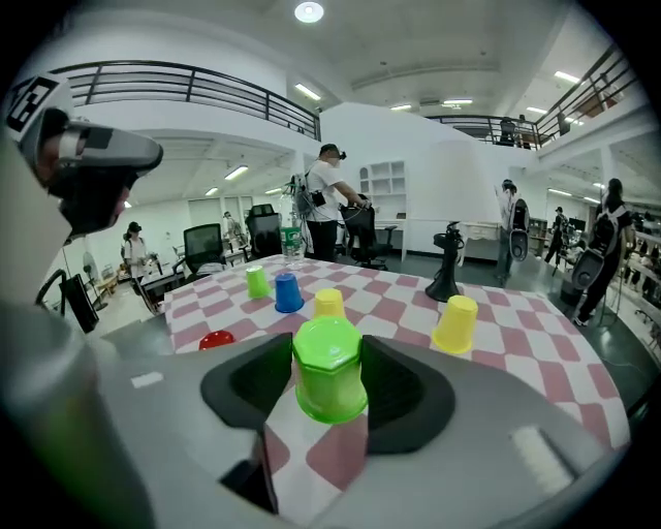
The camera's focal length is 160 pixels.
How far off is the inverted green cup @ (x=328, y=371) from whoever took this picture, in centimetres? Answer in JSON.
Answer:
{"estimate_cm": 7}
